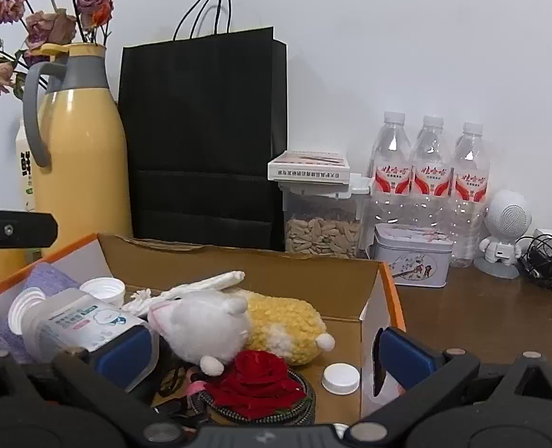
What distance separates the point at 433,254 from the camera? 42.1 cm
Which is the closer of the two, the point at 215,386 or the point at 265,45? The point at 215,386
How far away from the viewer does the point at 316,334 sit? 24.8 cm
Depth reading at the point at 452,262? 49.8 cm
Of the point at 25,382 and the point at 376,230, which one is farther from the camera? The point at 376,230
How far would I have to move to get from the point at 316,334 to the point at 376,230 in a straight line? 25.0 cm
